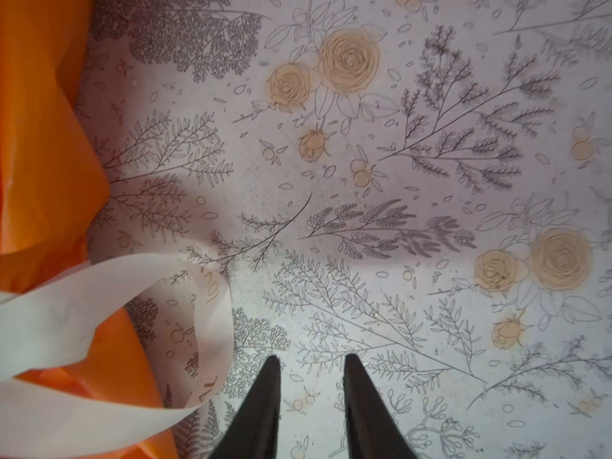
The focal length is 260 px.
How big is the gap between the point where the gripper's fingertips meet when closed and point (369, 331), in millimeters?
91

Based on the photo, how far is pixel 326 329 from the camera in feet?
0.58

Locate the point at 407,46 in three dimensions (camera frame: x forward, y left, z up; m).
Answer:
(0.161, -0.066, 0.111)

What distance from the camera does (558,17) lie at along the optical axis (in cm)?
15.3

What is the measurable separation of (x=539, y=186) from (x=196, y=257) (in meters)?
0.23

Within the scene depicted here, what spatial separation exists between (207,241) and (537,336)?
22.8cm

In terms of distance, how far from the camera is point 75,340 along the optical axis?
114 millimetres

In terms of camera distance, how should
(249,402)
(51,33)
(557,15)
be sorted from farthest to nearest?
(557,15) > (51,33) > (249,402)

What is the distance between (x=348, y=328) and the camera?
0.18m

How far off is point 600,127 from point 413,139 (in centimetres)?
11.6

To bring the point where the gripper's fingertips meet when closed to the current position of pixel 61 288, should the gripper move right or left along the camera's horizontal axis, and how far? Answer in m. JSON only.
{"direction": "left", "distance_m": 0.101}

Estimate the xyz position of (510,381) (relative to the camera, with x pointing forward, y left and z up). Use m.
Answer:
(0.169, -0.136, -0.094)

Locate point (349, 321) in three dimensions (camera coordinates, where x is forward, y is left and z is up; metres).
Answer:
(0.176, -0.030, -0.058)

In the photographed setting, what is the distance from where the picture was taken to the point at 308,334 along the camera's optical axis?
0.18 meters

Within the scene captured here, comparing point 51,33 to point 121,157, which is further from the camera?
point 121,157

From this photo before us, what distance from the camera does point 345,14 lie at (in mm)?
163

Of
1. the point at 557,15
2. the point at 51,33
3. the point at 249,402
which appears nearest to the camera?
the point at 249,402

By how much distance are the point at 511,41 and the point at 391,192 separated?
0.379 ft

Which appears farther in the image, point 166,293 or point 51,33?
point 166,293

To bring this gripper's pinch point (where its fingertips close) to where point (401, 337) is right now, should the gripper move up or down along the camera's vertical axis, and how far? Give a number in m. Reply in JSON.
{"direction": "down", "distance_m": 0.020}

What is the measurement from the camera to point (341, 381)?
0.18 metres

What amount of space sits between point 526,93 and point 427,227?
10.0 cm

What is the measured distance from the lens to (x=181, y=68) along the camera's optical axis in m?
0.17

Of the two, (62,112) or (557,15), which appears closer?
(62,112)

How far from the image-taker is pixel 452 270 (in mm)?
168

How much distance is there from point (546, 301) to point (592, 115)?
11.4 centimetres

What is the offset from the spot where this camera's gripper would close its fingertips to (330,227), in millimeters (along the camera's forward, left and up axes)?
(77, -15, 50)
